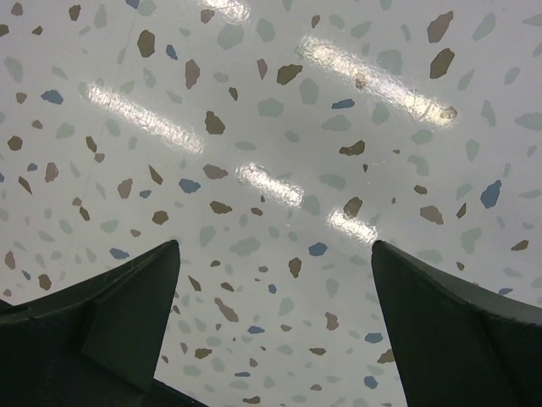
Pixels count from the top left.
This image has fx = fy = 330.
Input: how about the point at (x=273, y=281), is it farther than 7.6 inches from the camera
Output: Yes
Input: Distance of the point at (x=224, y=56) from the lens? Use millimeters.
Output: About 245 millimeters
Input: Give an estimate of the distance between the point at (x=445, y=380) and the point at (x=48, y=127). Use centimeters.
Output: About 33.3 centimeters
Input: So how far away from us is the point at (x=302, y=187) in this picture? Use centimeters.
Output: About 26.8 centimeters
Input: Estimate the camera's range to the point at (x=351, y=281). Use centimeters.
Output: About 28.7 centimeters
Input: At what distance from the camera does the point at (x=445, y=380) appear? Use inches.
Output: About 3.4 inches
